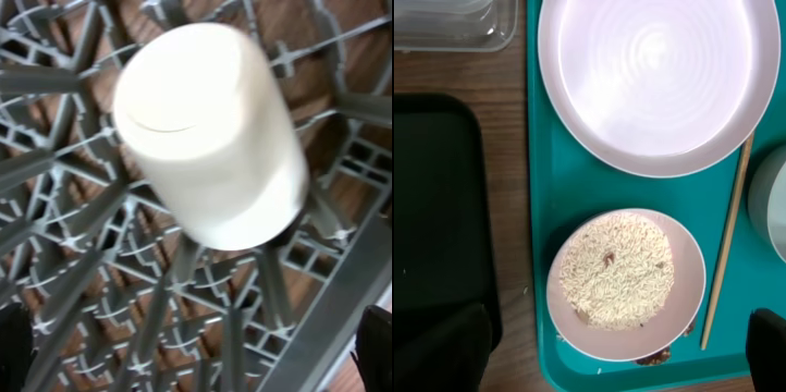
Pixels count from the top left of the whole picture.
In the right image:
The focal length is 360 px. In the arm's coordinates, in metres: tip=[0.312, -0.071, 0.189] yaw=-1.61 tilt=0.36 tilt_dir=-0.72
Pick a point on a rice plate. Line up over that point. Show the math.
Rice plate: pixel (625, 276)
Spot straight below the gripper: (563, 197)
Gap right in the picture: about 0.049 m
Gap up in the picture: about -0.064 m
Picture right, in the arm's axes = (cos(yaw), sin(yaw)) = (cos(-1.61), sin(-1.61)) = (-0.039, -0.999)
Picture up, in the arm's axes = (-sin(yaw), cos(yaw)) = (0.999, -0.039)
Move = gap right * picture right + gap up * picture up = 0.049 * (-0.039, -0.999) + (-0.064) * (0.999, -0.039) = (-0.066, -0.046) m
New position = tip + move = (0.312, -0.071) + (-0.066, -0.046) = (0.246, -0.117) m
Distance to move = sqrt((-0.066)^2 + (-0.046)^2) = 0.080 m
Lined up already (within 0.02 m)? 0.080 >= 0.02, so no
